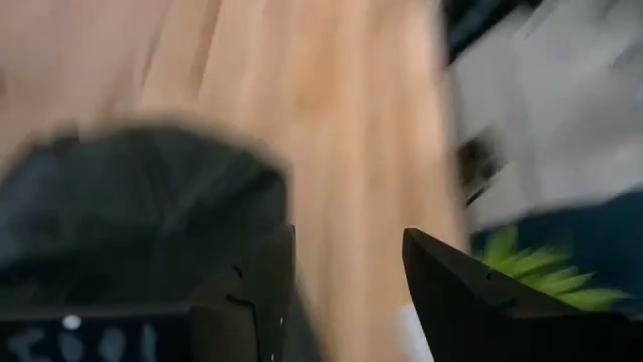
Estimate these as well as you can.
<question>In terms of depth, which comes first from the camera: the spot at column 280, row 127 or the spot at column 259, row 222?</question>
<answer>the spot at column 259, row 222</answer>
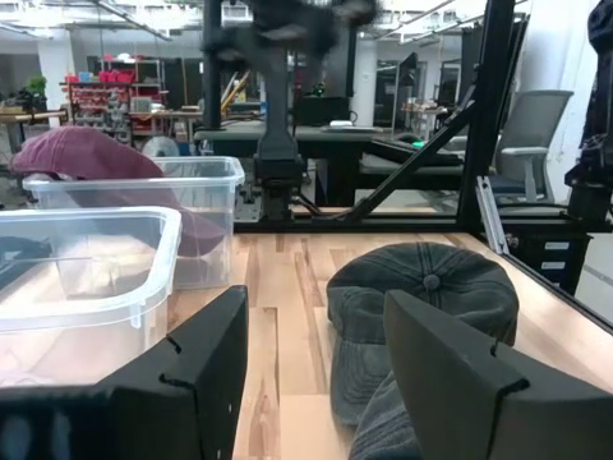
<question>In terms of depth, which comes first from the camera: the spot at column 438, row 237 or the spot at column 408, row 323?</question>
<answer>the spot at column 408, row 323</answer>
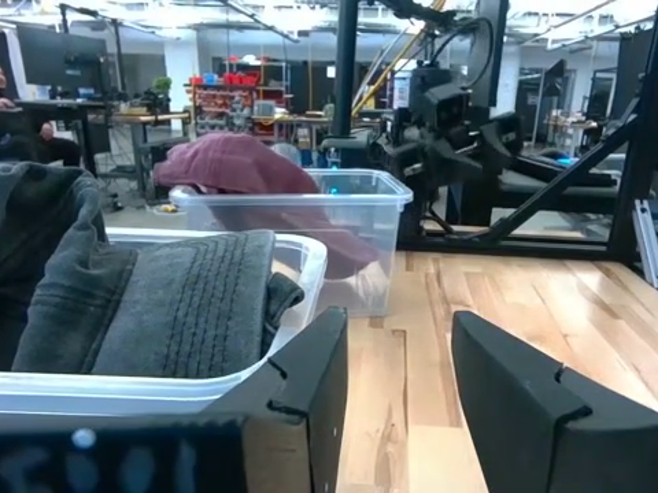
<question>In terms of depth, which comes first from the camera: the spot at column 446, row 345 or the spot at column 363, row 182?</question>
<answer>the spot at column 446, row 345</answer>
